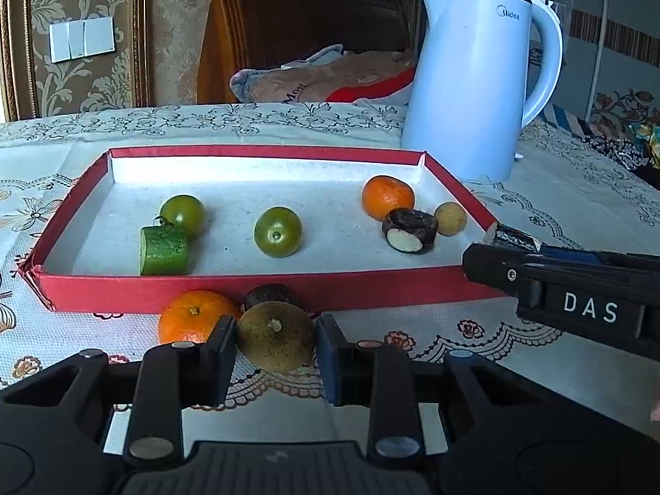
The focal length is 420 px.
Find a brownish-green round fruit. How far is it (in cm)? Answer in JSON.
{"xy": [275, 332], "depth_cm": 14.1}
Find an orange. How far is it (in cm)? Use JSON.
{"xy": [384, 194], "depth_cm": 32.9}
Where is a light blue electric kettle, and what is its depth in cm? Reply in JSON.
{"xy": [468, 110], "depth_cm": 41.9}
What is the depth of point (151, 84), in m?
1.130
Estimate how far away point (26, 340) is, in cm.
20.8
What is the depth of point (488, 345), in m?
0.227
